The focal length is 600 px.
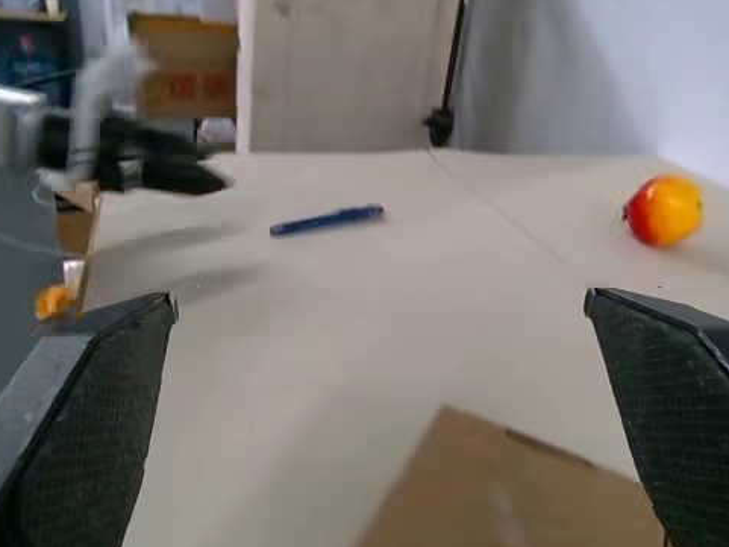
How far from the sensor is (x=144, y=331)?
90 mm

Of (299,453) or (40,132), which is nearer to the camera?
(299,453)

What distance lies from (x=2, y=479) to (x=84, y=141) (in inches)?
16.10

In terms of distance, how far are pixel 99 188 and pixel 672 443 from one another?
433 mm

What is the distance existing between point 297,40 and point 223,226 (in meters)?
0.57

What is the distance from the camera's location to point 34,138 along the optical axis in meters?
0.41

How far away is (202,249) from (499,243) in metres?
0.27

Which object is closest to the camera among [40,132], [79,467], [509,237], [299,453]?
[79,467]

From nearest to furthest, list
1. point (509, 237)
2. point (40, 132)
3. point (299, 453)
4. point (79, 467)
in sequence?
point (79, 467) < point (299, 453) < point (40, 132) < point (509, 237)

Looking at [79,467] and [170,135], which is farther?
[170,135]

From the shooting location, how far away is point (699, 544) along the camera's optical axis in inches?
2.88

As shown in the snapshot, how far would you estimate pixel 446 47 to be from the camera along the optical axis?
3.592 ft

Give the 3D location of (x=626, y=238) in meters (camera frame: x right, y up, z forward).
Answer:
(0.261, 0.035, 0.595)

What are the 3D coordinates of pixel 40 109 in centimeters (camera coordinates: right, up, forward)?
(-22.5, 11.4, 40.8)

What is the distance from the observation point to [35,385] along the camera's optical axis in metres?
0.07

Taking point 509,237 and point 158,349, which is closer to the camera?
point 158,349

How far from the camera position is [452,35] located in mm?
1085

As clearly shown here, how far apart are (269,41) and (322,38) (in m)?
0.09

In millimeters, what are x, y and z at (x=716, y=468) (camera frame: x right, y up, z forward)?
(41, -23, 69)

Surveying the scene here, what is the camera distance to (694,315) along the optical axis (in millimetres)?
81

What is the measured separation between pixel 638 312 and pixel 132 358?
0.242 feet

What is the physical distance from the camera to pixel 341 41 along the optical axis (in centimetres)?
101.0

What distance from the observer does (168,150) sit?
1.462ft
